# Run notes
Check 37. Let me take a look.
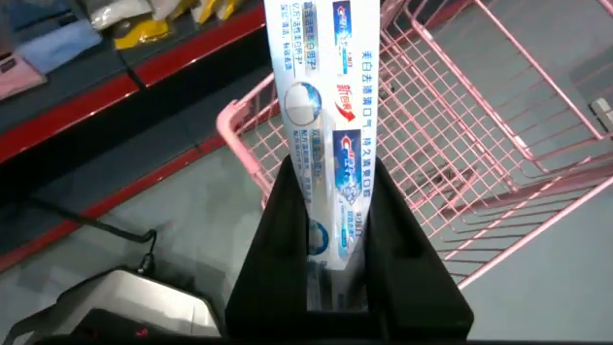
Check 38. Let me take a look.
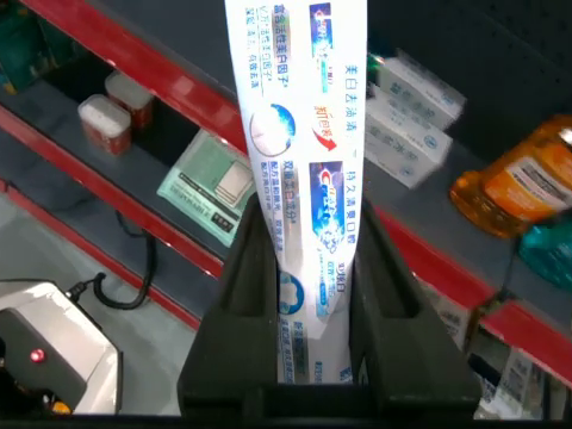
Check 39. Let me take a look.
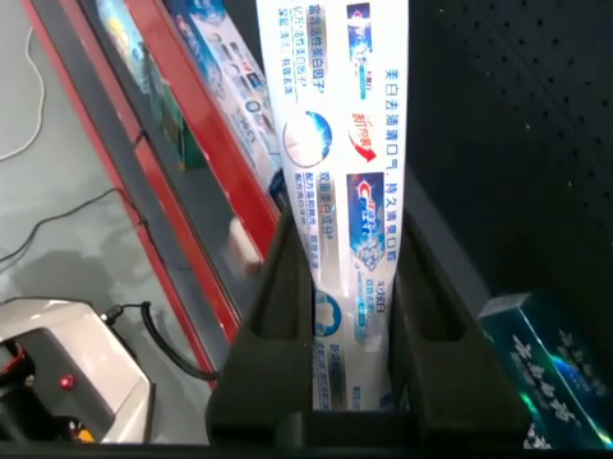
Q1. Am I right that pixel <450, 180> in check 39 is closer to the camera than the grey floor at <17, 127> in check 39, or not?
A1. Yep

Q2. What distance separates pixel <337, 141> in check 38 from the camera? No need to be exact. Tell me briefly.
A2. Approximately 8 centimeters.

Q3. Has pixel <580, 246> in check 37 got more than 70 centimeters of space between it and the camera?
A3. Yep

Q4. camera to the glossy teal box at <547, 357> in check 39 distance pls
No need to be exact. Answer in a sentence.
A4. The camera is 30 centimeters from the glossy teal box at <547, 357> in check 39.

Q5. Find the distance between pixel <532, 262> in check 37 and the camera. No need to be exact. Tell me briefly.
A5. 111 centimeters or so.

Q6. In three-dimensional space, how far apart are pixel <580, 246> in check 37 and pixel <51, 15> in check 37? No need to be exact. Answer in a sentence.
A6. It comes to 163 centimeters.

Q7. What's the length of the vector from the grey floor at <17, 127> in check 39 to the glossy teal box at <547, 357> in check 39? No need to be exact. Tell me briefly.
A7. About 146 centimeters apart.

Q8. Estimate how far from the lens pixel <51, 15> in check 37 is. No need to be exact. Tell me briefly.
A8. Roughly 55 centimeters.

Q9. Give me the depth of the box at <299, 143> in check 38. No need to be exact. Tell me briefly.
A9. 8 centimeters, roughly.

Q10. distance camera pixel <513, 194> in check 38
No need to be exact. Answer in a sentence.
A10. Its depth is about 36 centimeters.

